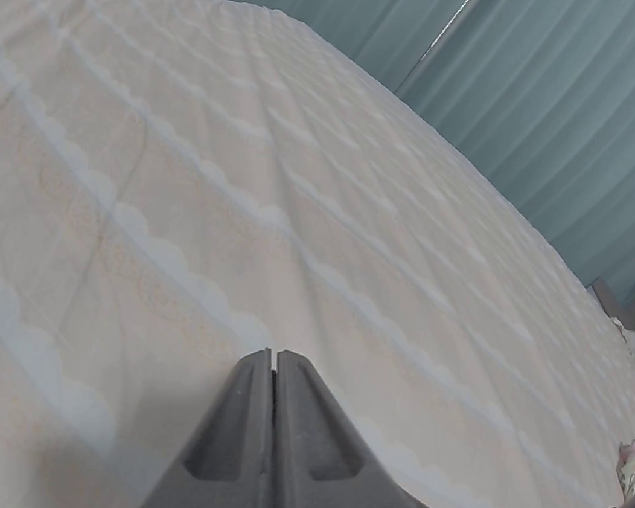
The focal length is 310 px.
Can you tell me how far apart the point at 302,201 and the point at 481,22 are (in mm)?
1213

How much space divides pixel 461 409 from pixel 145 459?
0.20 meters

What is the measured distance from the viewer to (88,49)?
0.19 m

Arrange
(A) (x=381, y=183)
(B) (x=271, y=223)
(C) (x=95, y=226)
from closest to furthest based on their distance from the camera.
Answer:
(C) (x=95, y=226)
(B) (x=271, y=223)
(A) (x=381, y=183)

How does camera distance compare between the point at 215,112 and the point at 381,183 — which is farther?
the point at 381,183

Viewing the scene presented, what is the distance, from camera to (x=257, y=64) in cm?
38.1

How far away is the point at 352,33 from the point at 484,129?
66.0 centimetres

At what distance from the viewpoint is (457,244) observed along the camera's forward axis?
1.281ft

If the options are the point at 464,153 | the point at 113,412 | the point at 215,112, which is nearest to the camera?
the point at 113,412

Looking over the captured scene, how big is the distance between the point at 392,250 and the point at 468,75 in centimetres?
112.9

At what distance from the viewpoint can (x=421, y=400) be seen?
0.640 feet

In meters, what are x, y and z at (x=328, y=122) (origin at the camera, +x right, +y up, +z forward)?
(0.016, 0.168, 0.383)

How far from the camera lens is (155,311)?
12.8 cm

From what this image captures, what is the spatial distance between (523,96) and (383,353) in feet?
4.15

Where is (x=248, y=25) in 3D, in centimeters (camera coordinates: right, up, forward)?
(-12.6, 44.2, 49.8)

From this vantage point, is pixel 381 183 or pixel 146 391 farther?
pixel 381 183

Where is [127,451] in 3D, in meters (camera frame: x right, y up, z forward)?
(-0.064, -0.073, 0.092)

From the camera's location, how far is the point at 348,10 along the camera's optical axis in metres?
1.04

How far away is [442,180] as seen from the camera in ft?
1.77

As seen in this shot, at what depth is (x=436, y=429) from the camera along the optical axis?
18.9cm

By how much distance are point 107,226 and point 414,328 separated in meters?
0.21

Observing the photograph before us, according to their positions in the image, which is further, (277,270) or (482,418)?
(482,418)

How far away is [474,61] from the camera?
99.7cm
